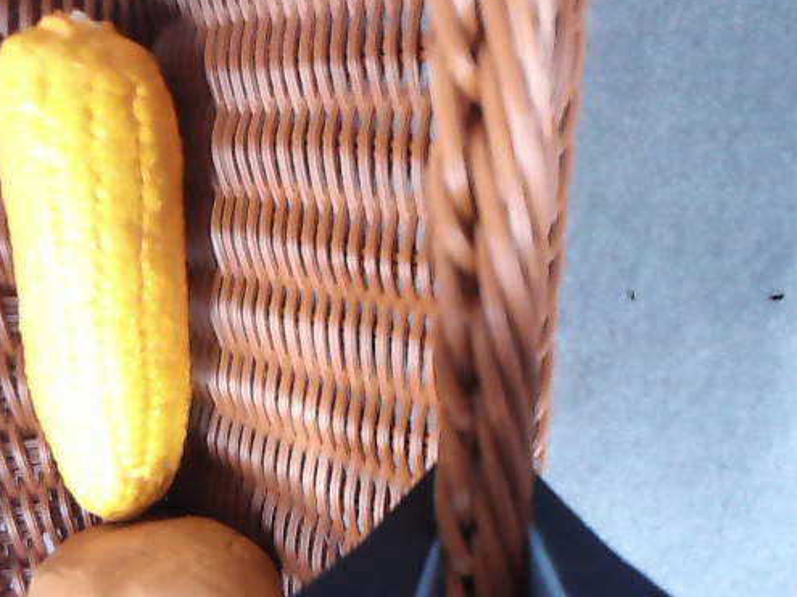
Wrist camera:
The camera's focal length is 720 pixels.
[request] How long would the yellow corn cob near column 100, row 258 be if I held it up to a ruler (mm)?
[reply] It's 134 millimetres long.
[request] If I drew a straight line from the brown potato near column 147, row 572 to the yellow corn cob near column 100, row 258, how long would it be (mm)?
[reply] Straight line: 83 millimetres.
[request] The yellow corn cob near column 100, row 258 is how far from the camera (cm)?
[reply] Roughly 18.6 centimetres from the viewpoint.
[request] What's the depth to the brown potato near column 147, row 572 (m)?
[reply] About 0.193 metres from the camera.
